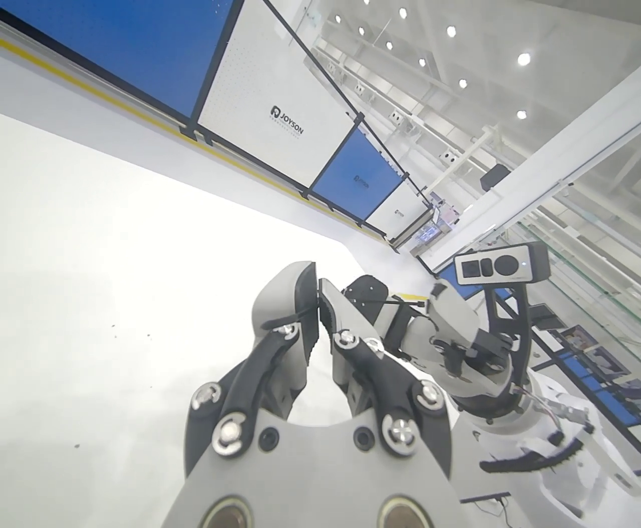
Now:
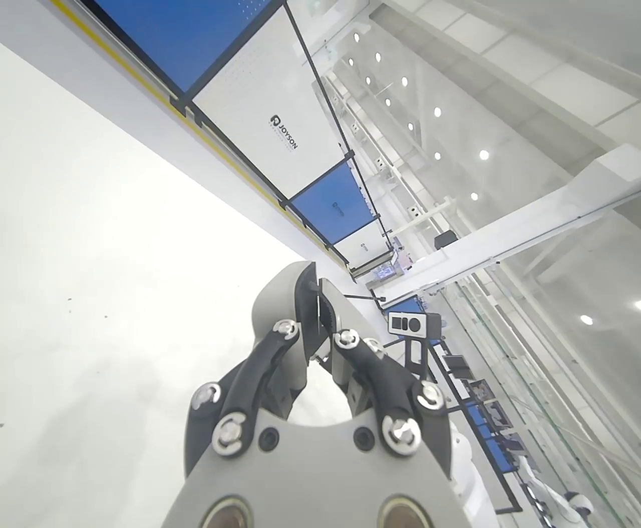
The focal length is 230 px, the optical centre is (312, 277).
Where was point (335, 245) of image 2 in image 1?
[367, 220]
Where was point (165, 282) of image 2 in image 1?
[197, 293]
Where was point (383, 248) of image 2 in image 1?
[420, 208]
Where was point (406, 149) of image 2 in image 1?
[423, 90]
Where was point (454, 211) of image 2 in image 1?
[499, 140]
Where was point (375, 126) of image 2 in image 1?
[382, 78]
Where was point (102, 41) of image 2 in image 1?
[106, 96]
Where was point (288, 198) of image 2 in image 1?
[308, 186]
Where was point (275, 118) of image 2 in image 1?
[275, 109]
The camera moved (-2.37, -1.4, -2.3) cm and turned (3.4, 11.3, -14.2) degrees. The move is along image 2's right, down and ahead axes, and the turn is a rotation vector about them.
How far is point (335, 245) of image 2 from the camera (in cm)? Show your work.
In image 1: (367, 220)
Lens distortion: small
Without the rotation = (367, 220) rotated by (-3.4, -11.3, 14.2) degrees = (331, 245)
Parallax in x = 331 - 335 = -4 px, too small to triangulate
Depth by eye ≈ 364.2 cm
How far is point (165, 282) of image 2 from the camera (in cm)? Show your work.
In image 1: (197, 293)
Lens distortion: small
Without the rotation = (197, 293) rotated by (-3.4, -11.3, 14.2) degrees = (131, 271)
Parallax in x = 131 - 165 = -34 px
Pixels from centre = 131 - 312 = -181 px
Depth = (focal length * move right - pixels from centre * move ahead) / parallax = (230 * (-2.37) - (-181) * (-2.3)) / (-34) = (-545.1 - 416.3) / (-34) = -961.4 / (-34) = 28.3 cm
